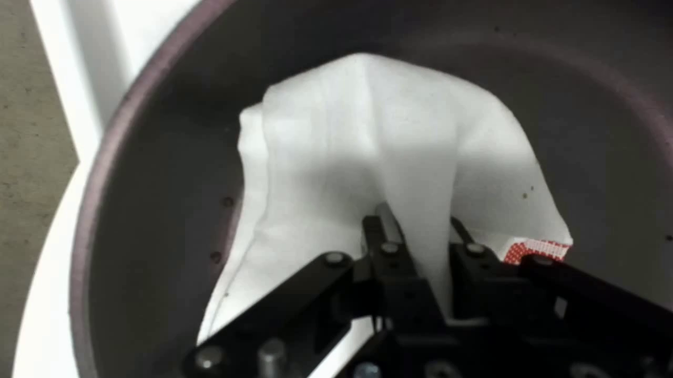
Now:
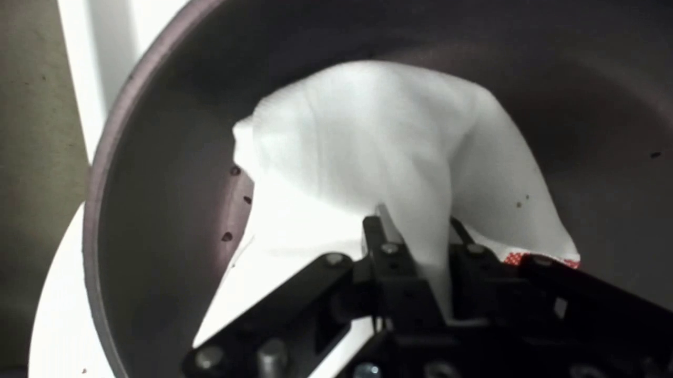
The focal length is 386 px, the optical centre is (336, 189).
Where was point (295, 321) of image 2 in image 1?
on the gripper
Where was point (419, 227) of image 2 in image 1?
moved
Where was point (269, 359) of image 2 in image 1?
on the gripper
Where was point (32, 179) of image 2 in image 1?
out of view
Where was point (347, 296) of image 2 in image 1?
on the gripper
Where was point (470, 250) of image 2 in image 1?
on the gripper
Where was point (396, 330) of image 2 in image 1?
on the gripper
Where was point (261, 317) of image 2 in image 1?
on the gripper
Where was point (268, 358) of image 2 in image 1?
on the gripper
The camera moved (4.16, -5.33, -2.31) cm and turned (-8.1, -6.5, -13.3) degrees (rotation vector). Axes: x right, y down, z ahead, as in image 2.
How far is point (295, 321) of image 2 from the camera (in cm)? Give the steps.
Same point in image 1: it moves with the camera, so can't triangulate
Depth ≈ 9.6 cm
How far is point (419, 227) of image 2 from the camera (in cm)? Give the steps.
Same point in image 1: it moved, so can't triangulate
Depth ≈ 14.2 cm
